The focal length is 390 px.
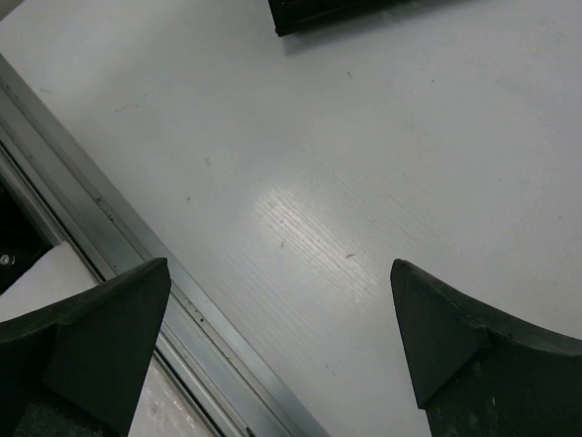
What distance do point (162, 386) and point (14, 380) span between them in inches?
10.62

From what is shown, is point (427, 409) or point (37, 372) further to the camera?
point (427, 409)

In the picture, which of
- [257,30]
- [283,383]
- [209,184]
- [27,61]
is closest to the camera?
[283,383]

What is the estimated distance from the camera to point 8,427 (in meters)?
0.068

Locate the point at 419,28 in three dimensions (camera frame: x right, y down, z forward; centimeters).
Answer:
(12.5, -18.5, 37.4)

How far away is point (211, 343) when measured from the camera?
1.074 ft

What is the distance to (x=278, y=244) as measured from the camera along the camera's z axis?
1.099ft

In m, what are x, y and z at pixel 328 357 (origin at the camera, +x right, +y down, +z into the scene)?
(0.029, 0.107, 0.298)

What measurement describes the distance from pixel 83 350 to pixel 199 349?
0.252m

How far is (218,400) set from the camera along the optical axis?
0.313m

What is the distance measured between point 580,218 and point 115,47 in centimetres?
49.9

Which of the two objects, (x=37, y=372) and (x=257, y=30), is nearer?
(x=37, y=372)

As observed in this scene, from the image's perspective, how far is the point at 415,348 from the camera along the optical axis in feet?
0.396

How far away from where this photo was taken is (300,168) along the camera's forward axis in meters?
0.353

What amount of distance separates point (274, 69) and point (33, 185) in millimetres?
292

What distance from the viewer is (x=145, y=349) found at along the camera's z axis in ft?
0.415

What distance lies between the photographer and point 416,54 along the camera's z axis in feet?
1.199

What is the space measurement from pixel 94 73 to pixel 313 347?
0.391 metres

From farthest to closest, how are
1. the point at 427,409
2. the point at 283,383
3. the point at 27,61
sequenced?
1. the point at 27,61
2. the point at 283,383
3. the point at 427,409

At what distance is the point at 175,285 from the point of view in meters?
0.348

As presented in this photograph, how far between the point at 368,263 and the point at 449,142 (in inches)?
4.99

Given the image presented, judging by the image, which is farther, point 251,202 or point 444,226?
point 251,202

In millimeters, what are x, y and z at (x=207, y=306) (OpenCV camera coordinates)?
(-72, 76, 334)
